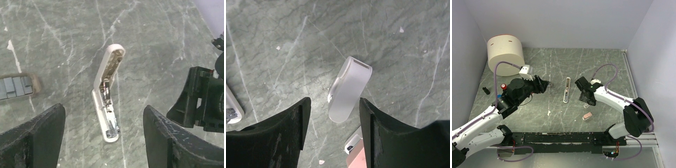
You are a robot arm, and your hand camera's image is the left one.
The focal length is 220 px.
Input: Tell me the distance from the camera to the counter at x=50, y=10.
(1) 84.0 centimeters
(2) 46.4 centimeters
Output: 2
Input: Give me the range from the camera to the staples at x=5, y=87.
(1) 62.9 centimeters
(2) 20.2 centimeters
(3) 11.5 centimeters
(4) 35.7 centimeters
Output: 4
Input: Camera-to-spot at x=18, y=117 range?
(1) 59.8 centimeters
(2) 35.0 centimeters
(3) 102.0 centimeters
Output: 2
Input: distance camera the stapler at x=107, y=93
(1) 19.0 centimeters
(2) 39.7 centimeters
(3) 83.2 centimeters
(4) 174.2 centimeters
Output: 2
